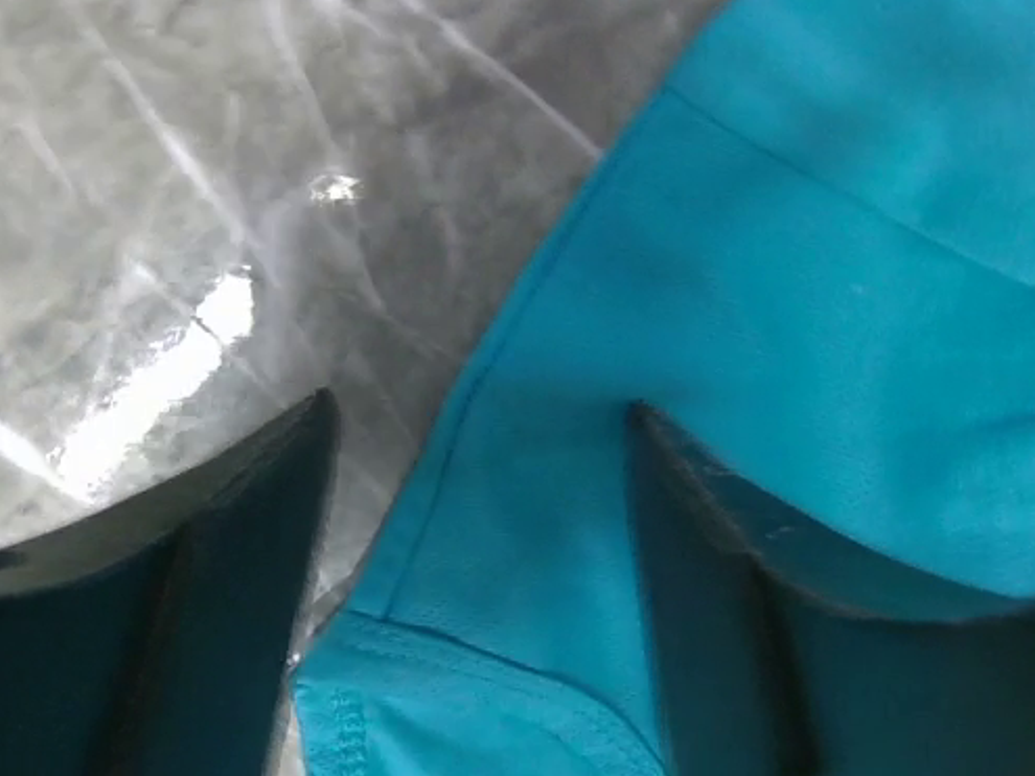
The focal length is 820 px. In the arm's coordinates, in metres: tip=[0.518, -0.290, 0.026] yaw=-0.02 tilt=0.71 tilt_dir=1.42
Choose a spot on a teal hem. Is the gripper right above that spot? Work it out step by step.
Teal hem: pixel (511, 693)
Going straight down, the gripper lands at: (476, 408)
Offset right in the image ≈ 0.007 m
Offset up in the image ≈ -0.061 m
Image right, in the arm's axes = (cos(yaw), sin(yaw)) = (cos(-0.02), sin(-0.02)) = (1.000, -0.020)
Image up, in the arm's axes = (-sin(yaw), cos(yaw)) = (0.020, 1.000)
Move = offset right · image right + offset up · image up = 0.007 · (1.000, -0.020) + (-0.061) · (0.020, 1.000) = (0.006, -0.061) m
Target = tip + move = (0.518, -0.290) + (0.006, -0.061) = (0.524, -0.351) m
Length of the move = √(0.006² + (-0.061)²) = 0.061 m
Lined up (within 0.02 m)? 0.061 ≥ 0.02, so no
